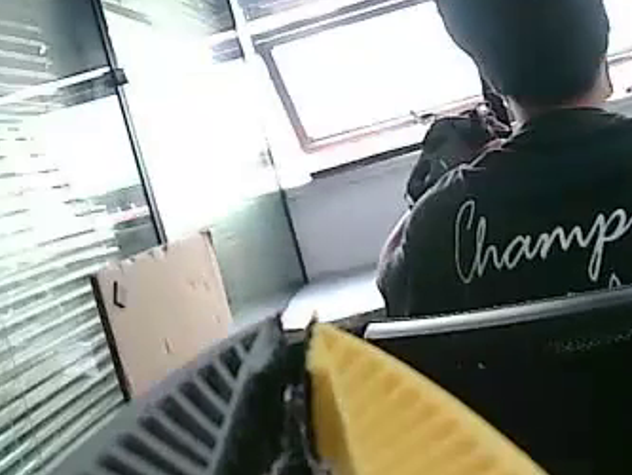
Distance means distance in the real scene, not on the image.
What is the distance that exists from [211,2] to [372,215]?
2.481 feet

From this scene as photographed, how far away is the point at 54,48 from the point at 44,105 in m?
0.139

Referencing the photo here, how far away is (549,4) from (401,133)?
1538 millimetres

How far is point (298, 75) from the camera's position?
243.1 centimetres

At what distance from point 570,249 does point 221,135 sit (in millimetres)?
1158

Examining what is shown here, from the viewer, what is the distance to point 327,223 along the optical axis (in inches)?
96.07

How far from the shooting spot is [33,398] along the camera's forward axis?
3.449 ft

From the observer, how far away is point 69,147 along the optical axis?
1260 mm

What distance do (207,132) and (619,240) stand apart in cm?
113.4

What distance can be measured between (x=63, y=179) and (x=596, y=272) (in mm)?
748

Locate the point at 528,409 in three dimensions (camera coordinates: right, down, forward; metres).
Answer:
(0.168, 0.135, 0.684)

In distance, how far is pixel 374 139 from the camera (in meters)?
2.430

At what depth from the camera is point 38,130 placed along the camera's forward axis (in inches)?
47.00

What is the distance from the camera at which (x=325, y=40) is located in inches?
94.83

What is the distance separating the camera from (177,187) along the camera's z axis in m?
1.615

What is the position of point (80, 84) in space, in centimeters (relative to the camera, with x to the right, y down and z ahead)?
(-36.5, -23.8, 132.9)

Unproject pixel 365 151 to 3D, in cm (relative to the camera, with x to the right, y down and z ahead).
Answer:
(14.1, -24.7, 243.6)

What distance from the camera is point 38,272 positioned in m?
1.131
